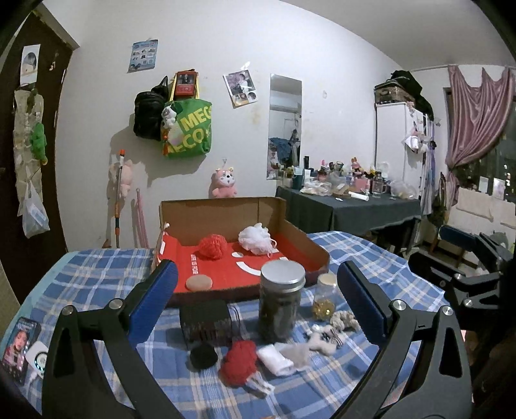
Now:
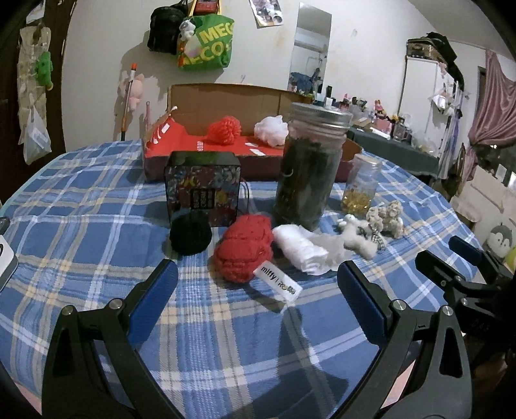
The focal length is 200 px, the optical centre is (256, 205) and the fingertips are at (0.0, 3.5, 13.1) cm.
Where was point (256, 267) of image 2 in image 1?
[247, 377]
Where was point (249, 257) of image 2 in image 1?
[242, 373]
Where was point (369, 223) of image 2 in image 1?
[331, 327]
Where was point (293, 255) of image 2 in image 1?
[271, 368]
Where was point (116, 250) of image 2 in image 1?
[154, 368]
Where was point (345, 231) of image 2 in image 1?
[311, 339]
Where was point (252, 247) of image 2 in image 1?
[243, 367]
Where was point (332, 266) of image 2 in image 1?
[299, 367]
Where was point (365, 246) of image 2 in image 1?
[325, 348]
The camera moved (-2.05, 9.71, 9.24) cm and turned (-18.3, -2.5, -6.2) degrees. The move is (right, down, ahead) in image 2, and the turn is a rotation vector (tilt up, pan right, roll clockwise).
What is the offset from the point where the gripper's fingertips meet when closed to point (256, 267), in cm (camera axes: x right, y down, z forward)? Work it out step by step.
Match in image 1: (247, 377)
Lens distortion: too large to triangulate
Depth ≈ 13.6 cm
Right of the camera = (x - centre x) · depth / focal length = (256 - 256) · 13.6 / 200 = 0.0 cm
Down from the camera = (y - centre y) · depth / focal length = (267 - 205) · 13.6 / 200 = 4.2 cm
From the fingertips = (right, down, depth) - fingertips = (0.0, 4.2, 13.6) - (0.0, 3.5, 13.1) = (0.0, 0.7, 0.5) cm
Between the fingers? yes
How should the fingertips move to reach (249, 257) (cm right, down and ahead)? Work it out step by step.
Match in image 1: (242, 373)
Lens distortion: too large to triangulate
Depth ≈ 13.7 cm
Right of the camera = (x - centre x) · depth / focal length = (249 - 256) · 13.7 / 200 = -0.5 cm
Down from the camera = (y - centre y) · depth / focal length = (257 - 205) · 13.7 / 200 = 3.6 cm
From the fingertips = (right, down, depth) - fingertips = (-0.5, 3.6, 13.7) - (0.0, 3.5, 13.1) = (-0.5, 0.1, 0.6) cm
Between the fingers? maybe
